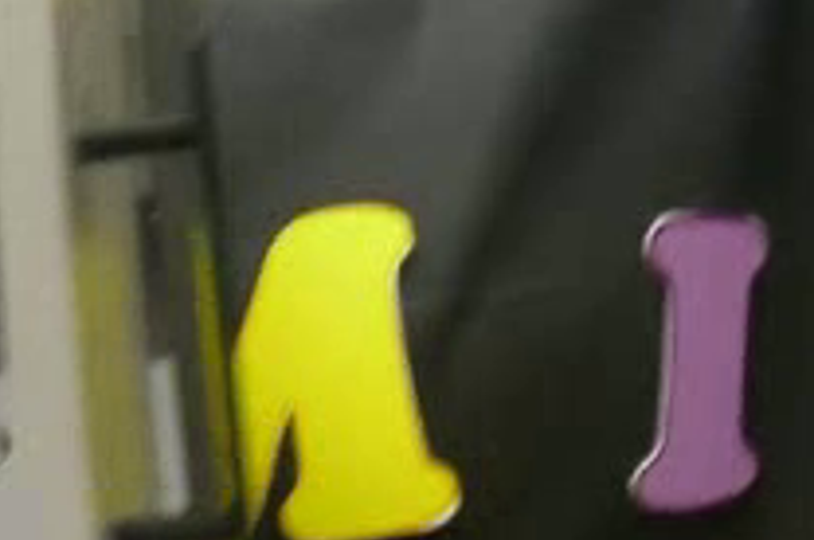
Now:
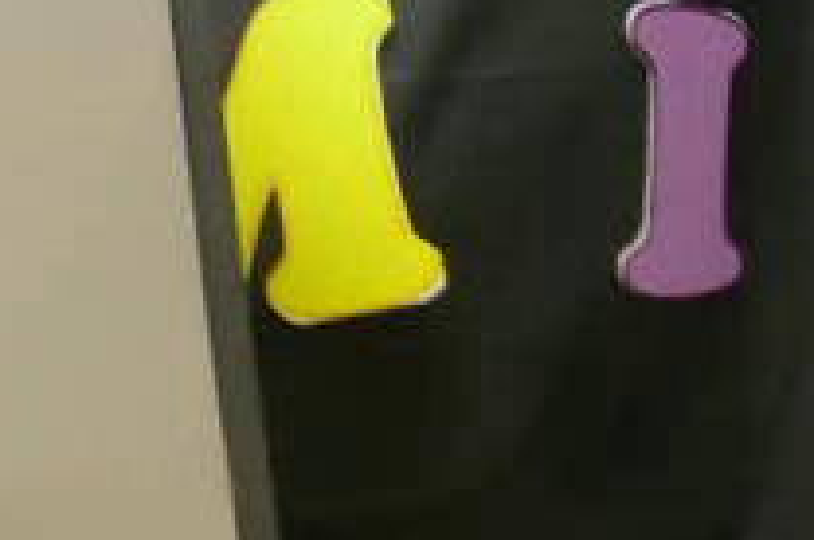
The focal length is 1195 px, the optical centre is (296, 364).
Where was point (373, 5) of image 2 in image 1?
[395, 226]
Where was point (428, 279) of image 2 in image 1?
[442, 504]
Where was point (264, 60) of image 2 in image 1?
[284, 286]
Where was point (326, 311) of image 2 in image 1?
[338, 536]
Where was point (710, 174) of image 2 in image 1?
[726, 386]
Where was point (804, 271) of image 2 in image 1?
out of view
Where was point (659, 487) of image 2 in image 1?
out of view
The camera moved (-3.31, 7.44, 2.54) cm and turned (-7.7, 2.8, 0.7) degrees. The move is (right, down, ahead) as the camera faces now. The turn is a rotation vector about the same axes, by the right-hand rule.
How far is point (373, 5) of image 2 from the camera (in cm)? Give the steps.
Same point in image 1: (395, 226)
Lens distortion: too large to triangulate
Depth by eye ≈ 94.3 cm
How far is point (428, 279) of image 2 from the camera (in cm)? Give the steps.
Same point in image 1: (442, 504)
Lens distortion: too large to triangulate
Depth by eye ≈ 97.0 cm
